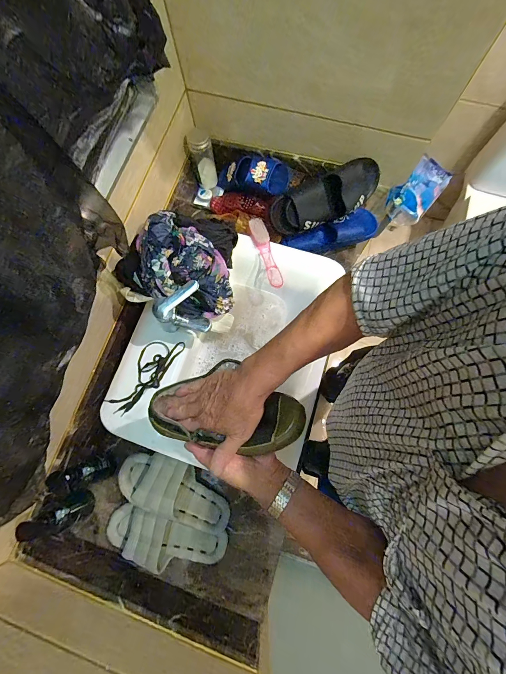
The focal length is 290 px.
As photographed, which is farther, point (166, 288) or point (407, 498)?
point (166, 288)

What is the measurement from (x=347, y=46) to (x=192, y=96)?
1.196 ft

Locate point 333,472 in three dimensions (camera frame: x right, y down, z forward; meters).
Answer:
(0.137, 0.232, 0.496)

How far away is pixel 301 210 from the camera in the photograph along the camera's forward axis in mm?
736

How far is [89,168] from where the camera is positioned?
48.1 cm

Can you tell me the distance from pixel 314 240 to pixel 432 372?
598mm

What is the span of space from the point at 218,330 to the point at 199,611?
0.61m

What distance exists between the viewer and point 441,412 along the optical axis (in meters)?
0.25

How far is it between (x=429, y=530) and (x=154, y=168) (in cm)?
84.7

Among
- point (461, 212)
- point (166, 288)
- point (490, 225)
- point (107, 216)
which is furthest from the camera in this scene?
point (461, 212)

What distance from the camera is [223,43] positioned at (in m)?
0.60

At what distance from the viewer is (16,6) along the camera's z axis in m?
0.31

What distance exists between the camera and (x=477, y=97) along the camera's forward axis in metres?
1.08

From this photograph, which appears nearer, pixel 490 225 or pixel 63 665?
pixel 490 225

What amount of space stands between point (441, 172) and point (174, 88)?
0.80 m

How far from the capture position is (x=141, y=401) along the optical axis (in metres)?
0.66

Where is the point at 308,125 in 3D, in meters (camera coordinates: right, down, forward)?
(0.137, -0.524, 0.717)

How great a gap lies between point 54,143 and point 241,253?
1.489 feet

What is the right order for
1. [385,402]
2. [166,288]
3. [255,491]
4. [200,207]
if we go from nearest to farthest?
1. [385,402]
2. [255,491]
3. [166,288]
4. [200,207]

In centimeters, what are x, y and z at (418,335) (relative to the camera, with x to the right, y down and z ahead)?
(18.9, -0.2, 33.1)

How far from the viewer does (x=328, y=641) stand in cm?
64.4

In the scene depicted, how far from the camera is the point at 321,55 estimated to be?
1.934ft

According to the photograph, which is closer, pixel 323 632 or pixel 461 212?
pixel 323 632
